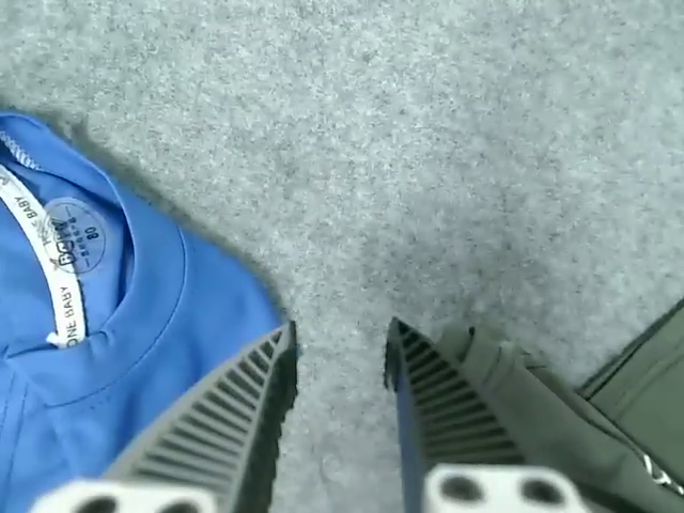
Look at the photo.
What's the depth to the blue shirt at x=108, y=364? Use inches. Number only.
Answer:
6.5
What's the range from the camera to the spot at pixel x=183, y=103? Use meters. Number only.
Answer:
0.182
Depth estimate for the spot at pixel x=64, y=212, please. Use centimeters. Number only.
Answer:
17.0
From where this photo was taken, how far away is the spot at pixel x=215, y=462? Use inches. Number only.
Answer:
3.2
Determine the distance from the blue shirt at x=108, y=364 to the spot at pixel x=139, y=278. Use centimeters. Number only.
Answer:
3.1
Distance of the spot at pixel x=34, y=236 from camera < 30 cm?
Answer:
Yes.
